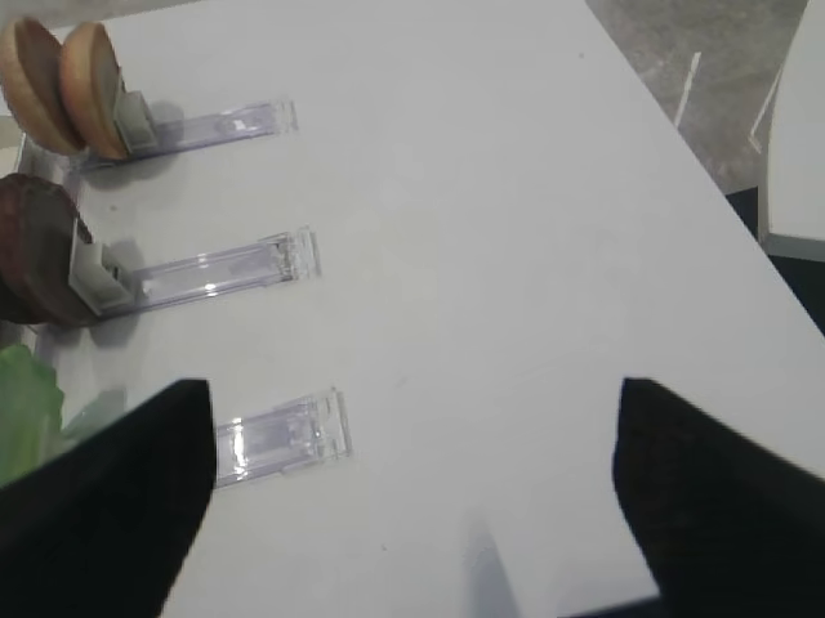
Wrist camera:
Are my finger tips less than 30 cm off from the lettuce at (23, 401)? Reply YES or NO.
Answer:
YES
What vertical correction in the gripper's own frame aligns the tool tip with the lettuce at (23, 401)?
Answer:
down 8.6 cm
